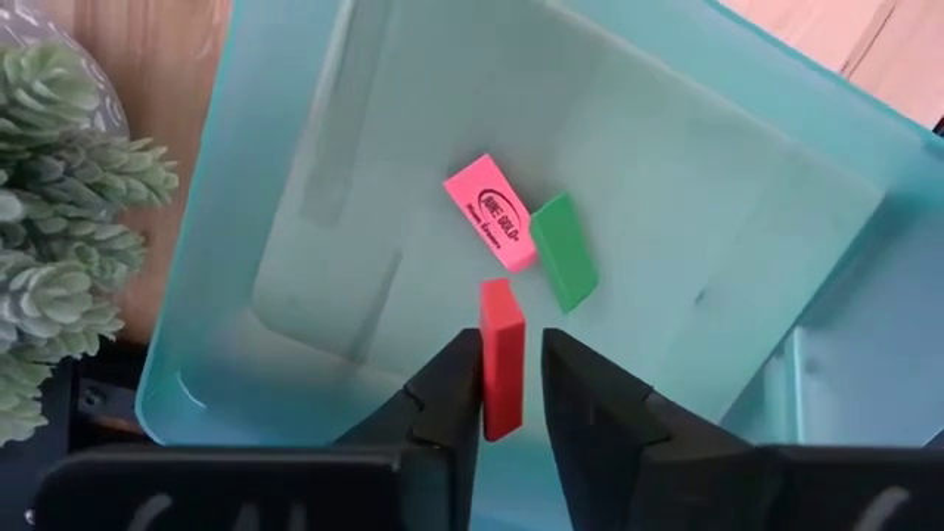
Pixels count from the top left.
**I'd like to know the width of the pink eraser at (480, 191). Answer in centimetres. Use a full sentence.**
The real-world width of the pink eraser at (480, 191) is close to 2.1 centimetres.

